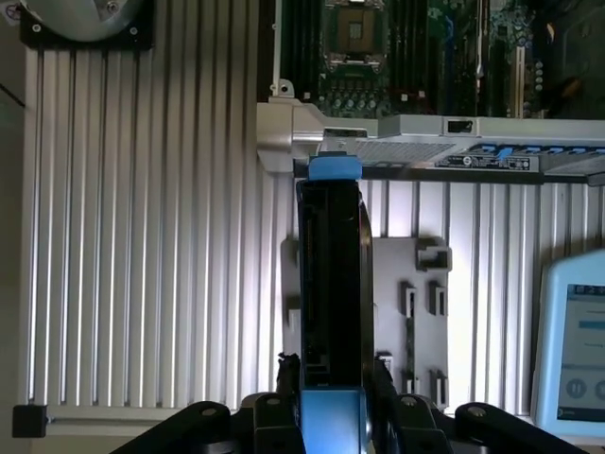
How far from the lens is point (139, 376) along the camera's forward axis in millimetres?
467

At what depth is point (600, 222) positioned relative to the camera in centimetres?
46.8

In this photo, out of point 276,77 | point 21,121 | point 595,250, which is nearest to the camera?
point 276,77

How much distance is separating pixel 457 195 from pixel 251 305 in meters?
0.291

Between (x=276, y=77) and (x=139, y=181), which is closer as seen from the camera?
(x=276, y=77)

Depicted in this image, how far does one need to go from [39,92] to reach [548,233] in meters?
0.667

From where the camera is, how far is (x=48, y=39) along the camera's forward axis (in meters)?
0.455

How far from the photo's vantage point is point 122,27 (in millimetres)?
453

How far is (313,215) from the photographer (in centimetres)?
12.5

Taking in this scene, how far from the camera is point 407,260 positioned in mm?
460

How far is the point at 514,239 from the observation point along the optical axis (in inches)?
18.35

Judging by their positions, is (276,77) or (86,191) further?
(86,191)

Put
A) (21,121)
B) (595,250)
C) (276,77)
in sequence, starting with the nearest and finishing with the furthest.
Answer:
1. (276,77)
2. (595,250)
3. (21,121)

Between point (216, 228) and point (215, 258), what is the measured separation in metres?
0.038

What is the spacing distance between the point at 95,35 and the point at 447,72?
42.8cm

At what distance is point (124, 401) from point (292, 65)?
1.538 ft

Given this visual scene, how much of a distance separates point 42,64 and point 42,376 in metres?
0.394

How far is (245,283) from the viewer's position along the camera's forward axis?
0.465m

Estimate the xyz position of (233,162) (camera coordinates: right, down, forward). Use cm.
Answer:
(-8.6, -8.6, 46.4)

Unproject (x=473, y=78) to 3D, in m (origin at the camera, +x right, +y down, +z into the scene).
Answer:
(0.179, -0.160, 0.386)

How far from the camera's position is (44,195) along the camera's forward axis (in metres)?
0.462

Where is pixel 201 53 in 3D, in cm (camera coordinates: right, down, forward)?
(-12.6, -22.4, 46.4)
